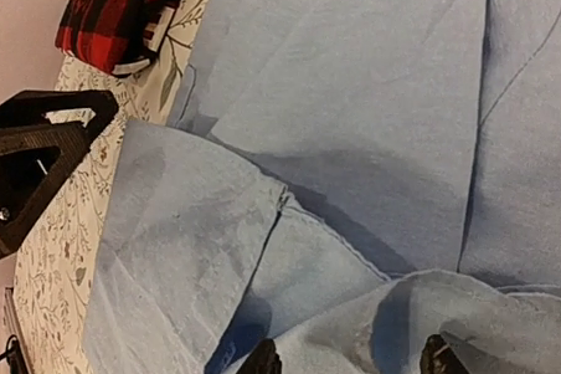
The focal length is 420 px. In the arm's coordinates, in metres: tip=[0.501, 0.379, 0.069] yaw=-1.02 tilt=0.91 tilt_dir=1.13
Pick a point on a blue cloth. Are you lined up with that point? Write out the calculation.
Blue cloth: pixel (447, 72)
Where the gripper would land if lowered vertically: (366, 349)
Error right in the image ≈ 0.017 m
Error up in the image ≈ 0.082 m
Image right, in the arm's axes = (cos(yaw), sin(yaw)) = (cos(-1.02), sin(-1.02)) = (0.523, -0.852)
Image up, in the arm's axes = (-sin(yaw), cos(yaw)) = (0.852, 0.523)
Move = error right × image right + error up × image up = 0.017 × (0.523, -0.852) + 0.082 × (0.852, 0.523) = (0.079, 0.028) m
Goal = tip + move = (0.501, 0.379) + (0.079, 0.028) = (0.580, 0.407) m
Distance to move = √(0.079² + 0.028²) = 0.084 m
Lined up (within 0.02 m)? 0.084 ≥ 0.02, so no
